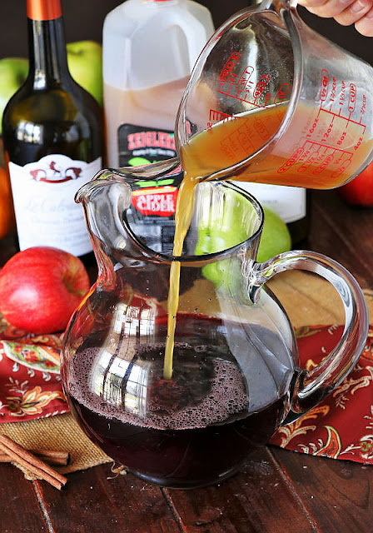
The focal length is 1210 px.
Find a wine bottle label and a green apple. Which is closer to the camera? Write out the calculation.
Wine bottle label: at (52, 202), depth: about 111.8 cm
Green apple: at (235, 236), depth: about 88.4 cm
Depths: 88.4 < 111.8
Closer to the camera: green apple
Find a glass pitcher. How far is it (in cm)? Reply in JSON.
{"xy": [206, 339], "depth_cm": 84.6}
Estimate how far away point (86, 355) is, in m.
0.842
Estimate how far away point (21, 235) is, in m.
1.154
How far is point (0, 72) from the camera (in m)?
1.247
